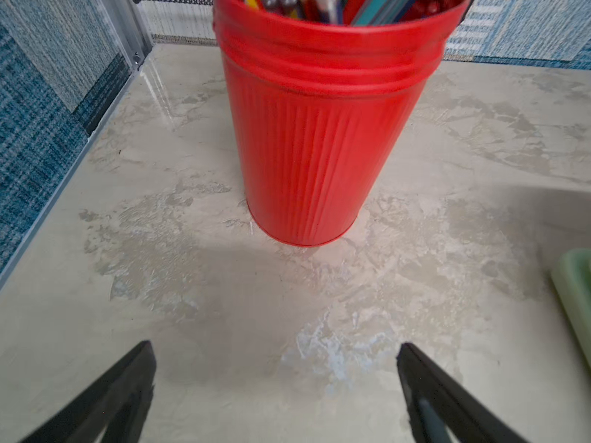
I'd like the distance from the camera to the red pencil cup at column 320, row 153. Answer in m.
about 0.125m
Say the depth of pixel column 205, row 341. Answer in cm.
about 17.0cm
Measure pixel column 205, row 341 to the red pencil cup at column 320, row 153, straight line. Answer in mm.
about 140mm
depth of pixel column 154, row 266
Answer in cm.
about 19.2cm
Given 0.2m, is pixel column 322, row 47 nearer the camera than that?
yes
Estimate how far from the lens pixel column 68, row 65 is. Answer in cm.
about 27.2cm
